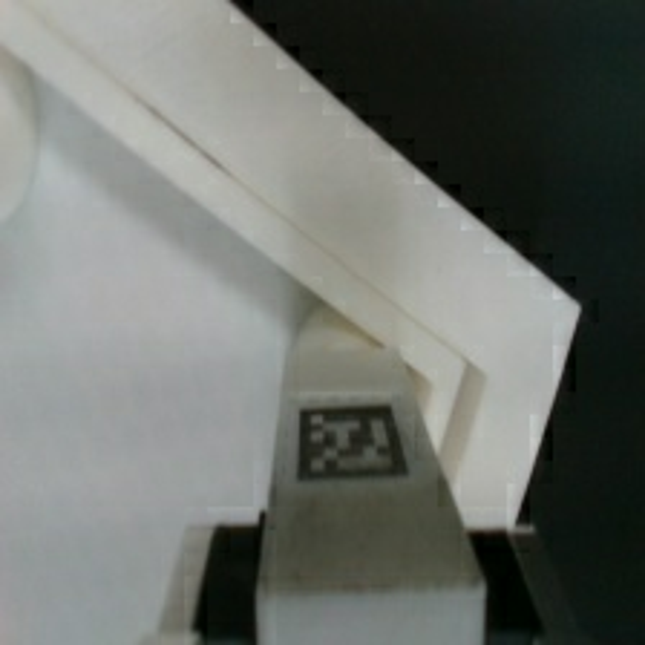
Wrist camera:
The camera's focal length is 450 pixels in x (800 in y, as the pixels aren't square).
[request] By what amount is pixel (x=82, y=59) deeper than the leg at (x=358, y=462) (cm)?
[reply] About 3.0 centimetres.
[request] What is the depth value of pixel (x=151, y=217) (cm)?
[reply] Approximately 13.9 centimetres.
[request] Depth estimate for pixel (x=208, y=335), please. (in cm)
[reply] Maybe 14.6 centimetres.
[request] Need depth of pixel (x=122, y=393) from the camera. (in cm)
[reply] About 14.7 centimetres.
[request] Depth-wise, pixel (x=99, y=574) or pixel (x=326, y=162): which comes first?
[reply] Pixel (x=326, y=162), by the look of it.
[request] If I'm looking through this camera, how far away is pixel (x=269, y=361) (cm)?
[reply] It's about 14.8 centimetres away.
[request] Next, the distance between the leg at (x=358, y=462) and pixel (x=151, y=217). (in cm)
[reply] About 9.2 centimetres.
